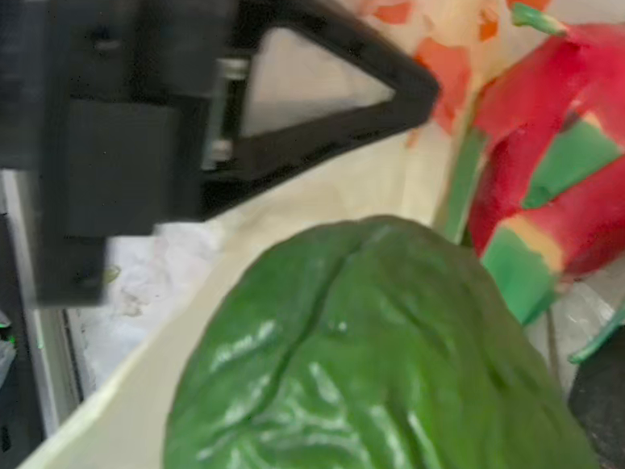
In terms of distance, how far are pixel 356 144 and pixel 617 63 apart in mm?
118

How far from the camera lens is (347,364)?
6.8cm

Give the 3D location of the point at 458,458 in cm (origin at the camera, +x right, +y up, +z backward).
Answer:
(1.7, -2.3, -6.2)

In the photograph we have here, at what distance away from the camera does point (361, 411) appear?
0.065m

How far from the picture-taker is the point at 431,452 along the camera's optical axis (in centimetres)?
6.2

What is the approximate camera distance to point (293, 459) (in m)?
0.066

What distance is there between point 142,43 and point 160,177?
0.084 ft

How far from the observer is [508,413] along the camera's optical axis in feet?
0.219

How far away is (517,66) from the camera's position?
0.219 m

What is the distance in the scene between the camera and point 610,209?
0.193 m

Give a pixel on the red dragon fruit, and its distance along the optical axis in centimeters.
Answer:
[585, 134], 18.3 centimeters

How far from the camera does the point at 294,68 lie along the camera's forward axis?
5.21 inches

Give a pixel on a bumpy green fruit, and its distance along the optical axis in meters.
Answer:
(368, 445), 0.064 meters

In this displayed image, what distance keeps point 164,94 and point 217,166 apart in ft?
0.110

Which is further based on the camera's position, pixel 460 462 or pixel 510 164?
pixel 510 164

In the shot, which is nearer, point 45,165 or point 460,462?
point 460,462

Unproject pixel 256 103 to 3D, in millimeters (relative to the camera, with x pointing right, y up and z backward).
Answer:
(-13, 31, -136)

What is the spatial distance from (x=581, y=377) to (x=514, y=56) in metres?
0.132
